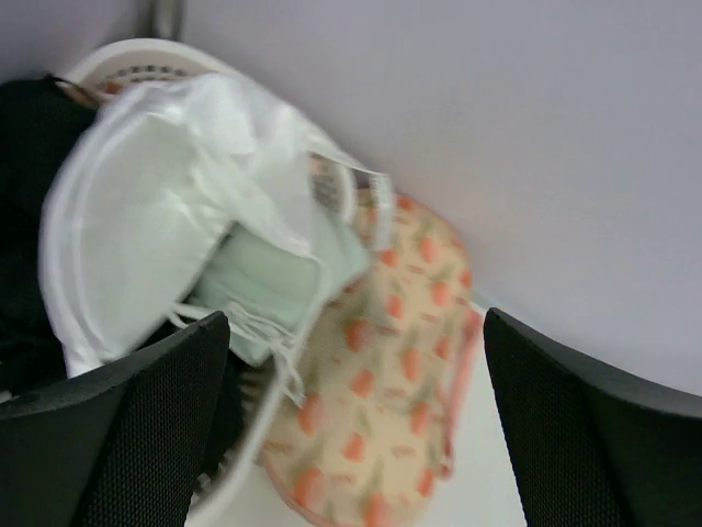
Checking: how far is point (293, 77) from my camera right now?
The depth is 37.1 cm.

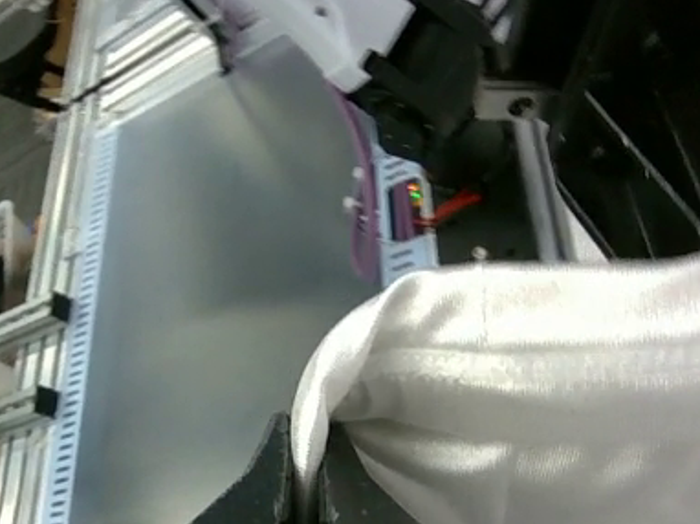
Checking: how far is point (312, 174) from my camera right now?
The depth is 65.0 cm.

